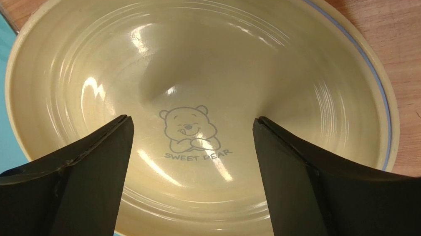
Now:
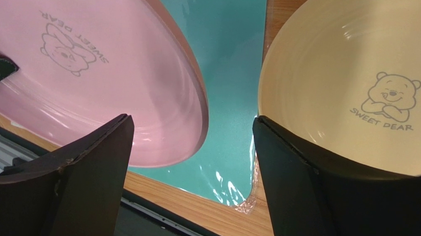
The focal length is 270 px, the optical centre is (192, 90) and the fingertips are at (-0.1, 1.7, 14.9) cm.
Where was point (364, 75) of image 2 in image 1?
[149, 120]
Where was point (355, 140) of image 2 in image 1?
[190, 180]
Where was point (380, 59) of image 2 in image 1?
[152, 99]
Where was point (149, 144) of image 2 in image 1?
out of view
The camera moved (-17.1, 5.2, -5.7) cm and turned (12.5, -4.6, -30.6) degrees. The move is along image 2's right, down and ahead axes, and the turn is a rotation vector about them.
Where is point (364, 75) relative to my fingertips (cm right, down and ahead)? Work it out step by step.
In image 1: (149, 120)
Lens distortion: small
With the camera's turn undone = (149, 120) rotated by (-12.5, 4.6, 30.6) degrees = (144, 157)
Shift in x = 144 - 364 = -220 px
Pixels from centre = 144 - 192 = -48 px
Depth = (focal length * move right - pixels from centre * move ahead) / shift = (270 * (-17.1) - (-48) * (-5.7)) / (-220) = (-4617 - 273.6) / (-220) = -4890.6 / (-220) = 22.2 cm
Right of the camera ~ 14.4 cm
Down from the camera ~ -1.2 cm
From the fingertips = (right, down, depth) - fingertips = (14.4, -1.2, 22.2) - (-0.1, 1.7, 14.9) = (14.5, -2.9, 7.3) cm
Between the fingers? no
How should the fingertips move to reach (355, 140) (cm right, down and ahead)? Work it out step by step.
In image 1: (190, 180)
Lens distortion: small
With the camera's turn undone = (190, 180) rotated by (-12.5, 4.6, 30.6) degrees = (145, 239)
Shift in x = 145 - 355 = -210 px
Pixels from centre = 145 - 192 = -47 px
Depth = (focal length * move right - pixels from centre * move ahead) / shift = (270 * (-17.1) - (-47) * (-5.7)) / (-210) = (-4617 - 267.9) / (-210) = -4884.9 / (-210) = 23.3 cm
Right of the camera ~ 14.3 cm
Down from the camera ~ 4.4 cm
From the fingertips = (right, down, depth) - fingertips = (14.3, 4.4, 23.3) - (-0.1, 1.7, 14.9) = (14.4, 2.7, 8.4) cm
Between the fingers? no
